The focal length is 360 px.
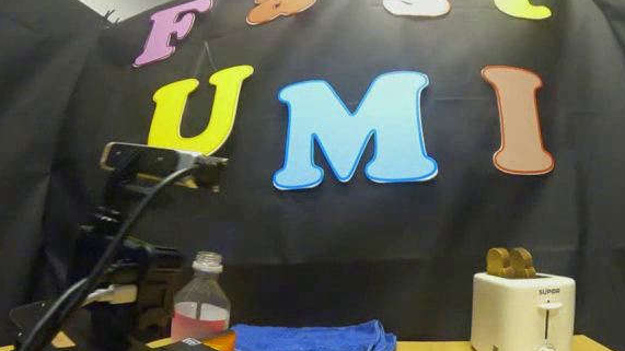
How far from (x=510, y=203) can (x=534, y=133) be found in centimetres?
20.5

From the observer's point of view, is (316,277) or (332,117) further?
(332,117)

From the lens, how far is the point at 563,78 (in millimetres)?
709

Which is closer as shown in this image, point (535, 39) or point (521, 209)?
point (521, 209)

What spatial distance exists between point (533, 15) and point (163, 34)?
1.158 m

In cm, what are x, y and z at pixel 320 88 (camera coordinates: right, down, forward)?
(1.2, -24.2, 82.7)

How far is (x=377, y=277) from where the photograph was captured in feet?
2.194

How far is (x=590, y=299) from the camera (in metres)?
0.528

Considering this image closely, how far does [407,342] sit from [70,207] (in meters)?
0.998

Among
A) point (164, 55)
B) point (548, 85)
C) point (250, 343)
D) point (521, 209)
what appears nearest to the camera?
point (250, 343)

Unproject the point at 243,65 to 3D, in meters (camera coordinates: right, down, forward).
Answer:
(-0.195, -0.353, 0.920)

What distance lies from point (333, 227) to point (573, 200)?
1.764 feet

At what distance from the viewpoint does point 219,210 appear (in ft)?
2.571

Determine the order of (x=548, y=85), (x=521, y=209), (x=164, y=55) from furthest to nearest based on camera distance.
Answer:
(x=164, y=55)
(x=548, y=85)
(x=521, y=209)

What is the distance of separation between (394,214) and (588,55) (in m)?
0.746

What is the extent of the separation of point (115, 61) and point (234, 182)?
2.608 ft

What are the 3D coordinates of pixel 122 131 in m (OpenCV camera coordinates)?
(-0.550, -0.176, 0.911)

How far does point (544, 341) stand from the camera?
351 millimetres

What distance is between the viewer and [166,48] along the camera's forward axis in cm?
102.2

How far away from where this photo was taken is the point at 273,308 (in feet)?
2.340

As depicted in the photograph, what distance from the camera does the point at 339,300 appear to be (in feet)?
2.232

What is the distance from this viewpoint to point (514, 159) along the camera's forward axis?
67.3 centimetres
